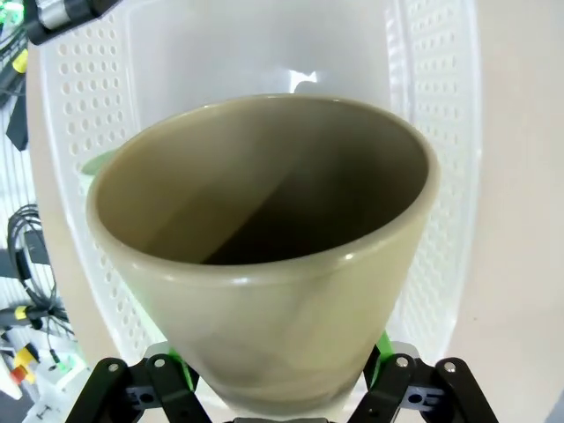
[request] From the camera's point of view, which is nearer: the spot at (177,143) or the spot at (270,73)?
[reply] spot at (177,143)
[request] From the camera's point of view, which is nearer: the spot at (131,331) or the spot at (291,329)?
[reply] spot at (291,329)
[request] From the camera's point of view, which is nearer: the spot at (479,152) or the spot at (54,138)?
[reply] spot at (54,138)
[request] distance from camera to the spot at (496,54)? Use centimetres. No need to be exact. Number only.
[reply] 17
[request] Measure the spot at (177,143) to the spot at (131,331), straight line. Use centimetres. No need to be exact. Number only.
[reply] 15
